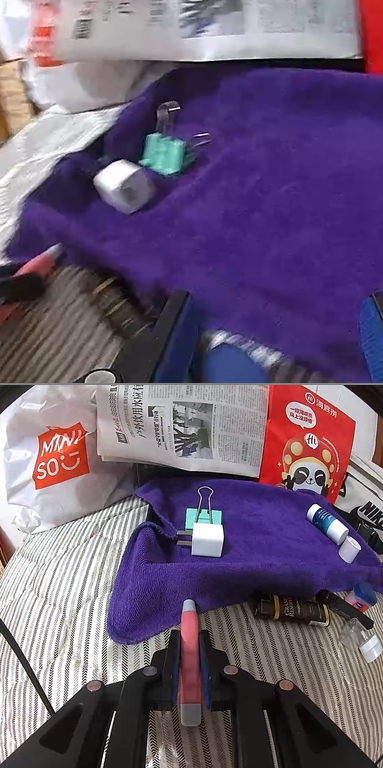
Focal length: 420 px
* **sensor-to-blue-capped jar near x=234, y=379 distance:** 5.8 in
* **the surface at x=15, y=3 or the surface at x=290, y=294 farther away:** the surface at x=15, y=3
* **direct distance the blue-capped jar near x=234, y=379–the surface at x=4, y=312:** 7.3 in
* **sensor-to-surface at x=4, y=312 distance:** 10.3 in
